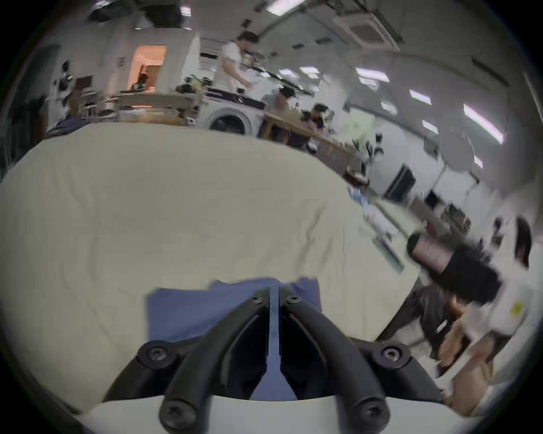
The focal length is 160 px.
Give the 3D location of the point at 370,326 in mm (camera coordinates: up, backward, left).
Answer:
(-209, -224, -188)

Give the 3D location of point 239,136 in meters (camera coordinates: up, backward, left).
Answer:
(0.503, -0.912, 0.200)

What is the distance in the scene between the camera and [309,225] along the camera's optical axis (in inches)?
16.13

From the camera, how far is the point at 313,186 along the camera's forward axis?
0.653 m

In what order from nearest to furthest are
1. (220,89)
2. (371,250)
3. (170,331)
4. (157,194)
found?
(170,331)
(157,194)
(371,250)
(220,89)

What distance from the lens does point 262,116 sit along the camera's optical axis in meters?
1.334

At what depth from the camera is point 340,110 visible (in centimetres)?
555.5

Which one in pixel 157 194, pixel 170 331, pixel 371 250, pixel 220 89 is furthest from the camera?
pixel 220 89

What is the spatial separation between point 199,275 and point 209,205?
6.25 inches

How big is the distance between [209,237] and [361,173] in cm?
447.8

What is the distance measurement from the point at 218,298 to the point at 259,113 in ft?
5.068

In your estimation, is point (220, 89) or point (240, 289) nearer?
point (240, 289)

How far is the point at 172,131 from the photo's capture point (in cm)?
61.6

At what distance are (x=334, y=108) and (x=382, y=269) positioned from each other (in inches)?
287.51

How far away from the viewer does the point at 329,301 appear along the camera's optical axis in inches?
9.78

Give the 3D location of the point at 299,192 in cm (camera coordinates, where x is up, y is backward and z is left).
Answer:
(8.5, -54.4, -9.6)

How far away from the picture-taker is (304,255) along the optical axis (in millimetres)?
316

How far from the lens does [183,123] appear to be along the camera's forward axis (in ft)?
4.268

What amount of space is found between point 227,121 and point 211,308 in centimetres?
149.9

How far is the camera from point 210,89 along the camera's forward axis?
3.250 feet

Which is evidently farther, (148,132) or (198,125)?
(198,125)

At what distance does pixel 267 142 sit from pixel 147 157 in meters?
0.829
